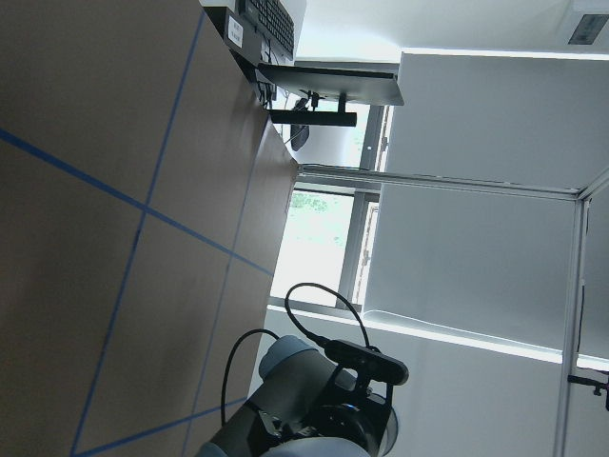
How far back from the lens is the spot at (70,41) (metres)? Roughly 0.534 metres.
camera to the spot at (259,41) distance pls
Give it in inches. Looks like 45.3 inches.
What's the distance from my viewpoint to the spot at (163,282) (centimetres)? Somewhere near 79.2 centimetres.
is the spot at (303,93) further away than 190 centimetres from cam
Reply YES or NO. NO
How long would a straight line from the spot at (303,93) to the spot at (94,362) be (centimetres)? Just about 83.1 centimetres.
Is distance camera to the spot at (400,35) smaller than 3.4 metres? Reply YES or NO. YES
